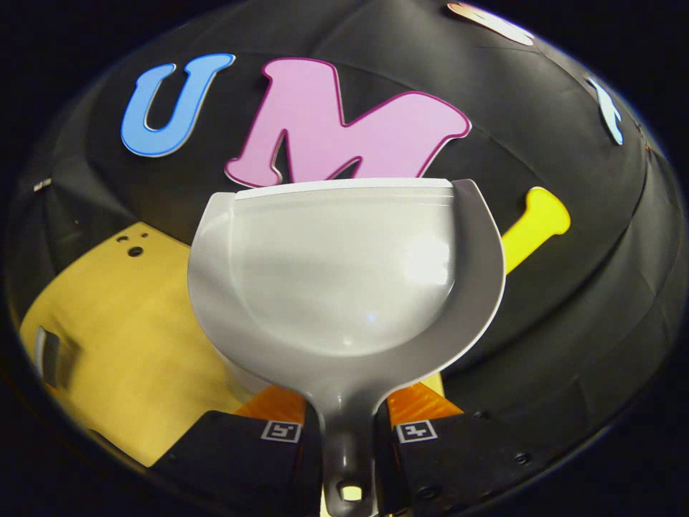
<question>What distance separates the grey plastic dustpan @ [344, 279] from the camera?
[a] 28.6 cm
[b] 15.2 cm</question>
<answer>[b] 15.2 cm</answer>
<question>Looking at this photo, what's the depth of the spot at [171, 376]?
[a] 25.7 cm
[b] 43.2 cm</question>
<answer>[a] 25.7 cm</answer>
<question>what is distance of the spot at [237, 278] to the camera
[a] 31.7 cm
[b] 15.6 cm</question>
<answer>[b] 15.6 cm</answer>
<question>The spot at [217, 329] or the spot at [270, 333], which one's closer?
[a] the spot at [270, 333]
[b] the spot at [217, 329]</question>
<answer>[b] the spot at [217, 329]</answer>
<question>Which of these two is further from the camera: the spot at [207, 132], the spot at [324, 192]?
[a] the spot at [207, 132]
[b] the spot at [324, 192]</question>
<answer>[a] the spot at [207, 132]</answer>
